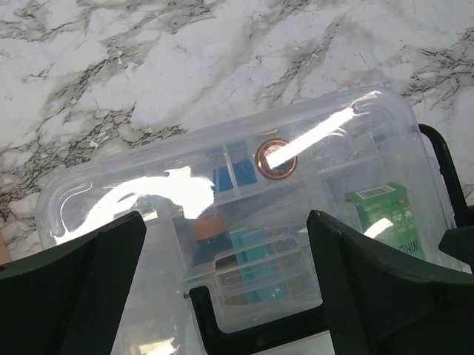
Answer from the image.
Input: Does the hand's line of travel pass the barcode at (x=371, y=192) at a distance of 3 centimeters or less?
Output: Nope.
